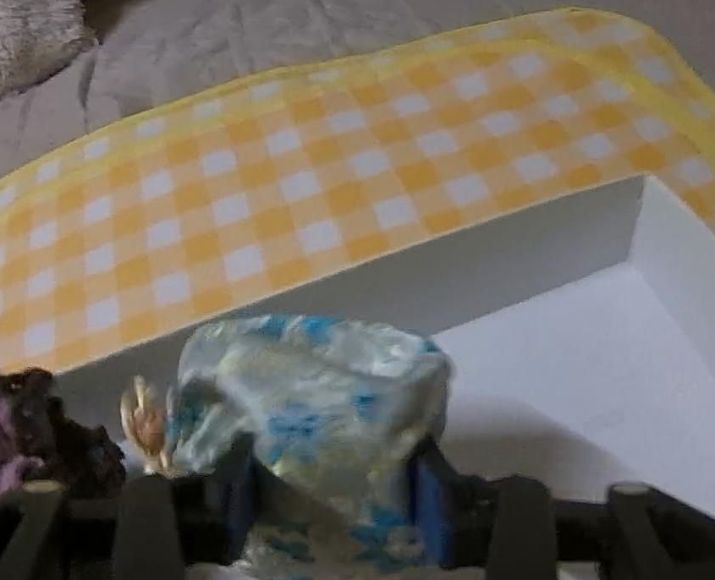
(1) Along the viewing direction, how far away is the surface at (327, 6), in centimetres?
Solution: 46.7cm
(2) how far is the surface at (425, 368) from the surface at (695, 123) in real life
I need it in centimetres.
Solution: 28.4cm
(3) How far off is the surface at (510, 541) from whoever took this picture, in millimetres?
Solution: 75mm
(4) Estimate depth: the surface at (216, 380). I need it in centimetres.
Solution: 12.5cm
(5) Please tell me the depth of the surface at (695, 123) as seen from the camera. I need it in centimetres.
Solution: 31.4cm
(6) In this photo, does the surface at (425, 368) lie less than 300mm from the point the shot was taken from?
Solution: yes
